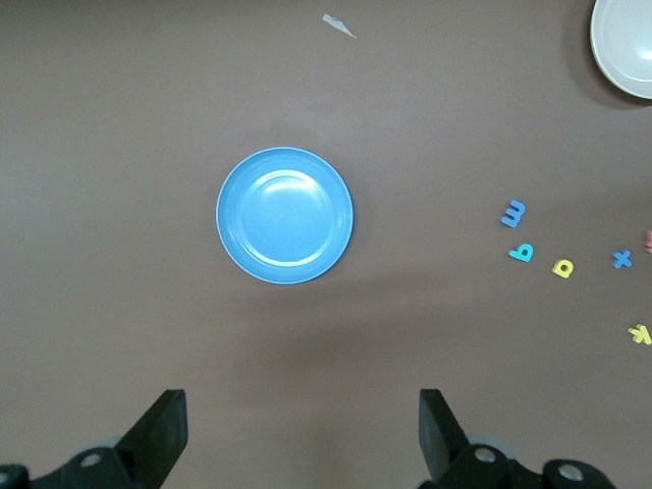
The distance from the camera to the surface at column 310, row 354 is 61.8 cm.
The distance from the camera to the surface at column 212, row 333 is 61.8 cm.
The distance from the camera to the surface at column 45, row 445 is 65.3 cm.
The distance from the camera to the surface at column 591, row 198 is 57.5 cm.
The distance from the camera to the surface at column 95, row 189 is 59.3 cm.
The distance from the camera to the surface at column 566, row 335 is 60.3 cm.
